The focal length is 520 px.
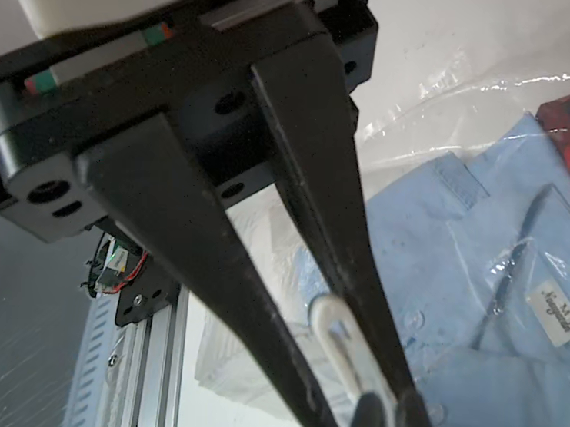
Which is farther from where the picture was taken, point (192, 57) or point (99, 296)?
point (99, 296)

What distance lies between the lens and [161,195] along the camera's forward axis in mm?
110

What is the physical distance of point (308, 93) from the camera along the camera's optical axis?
116 mm

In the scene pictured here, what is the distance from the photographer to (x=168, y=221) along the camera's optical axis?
0.110m

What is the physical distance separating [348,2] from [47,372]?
561 mm

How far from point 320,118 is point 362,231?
0.091 feet

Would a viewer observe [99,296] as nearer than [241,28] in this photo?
No

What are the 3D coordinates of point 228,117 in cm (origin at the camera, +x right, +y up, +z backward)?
(-1.2, 2.1, -12.4)

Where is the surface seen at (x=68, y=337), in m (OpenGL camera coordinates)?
(-0.212, -0.111, -0.606)

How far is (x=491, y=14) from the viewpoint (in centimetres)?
44.6

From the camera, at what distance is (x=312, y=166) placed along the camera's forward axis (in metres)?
0.120

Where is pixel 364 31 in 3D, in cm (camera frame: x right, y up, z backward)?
(2.1, 4.5, -13.1)

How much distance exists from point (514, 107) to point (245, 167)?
315 mm

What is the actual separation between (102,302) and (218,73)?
0.524m

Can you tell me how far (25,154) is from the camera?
0.111 m

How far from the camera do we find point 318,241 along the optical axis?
0.132m

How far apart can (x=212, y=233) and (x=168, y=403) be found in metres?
0.386

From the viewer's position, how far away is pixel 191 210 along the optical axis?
11.0cm

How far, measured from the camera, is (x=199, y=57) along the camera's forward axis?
0.116m

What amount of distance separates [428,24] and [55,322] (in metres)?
0.499
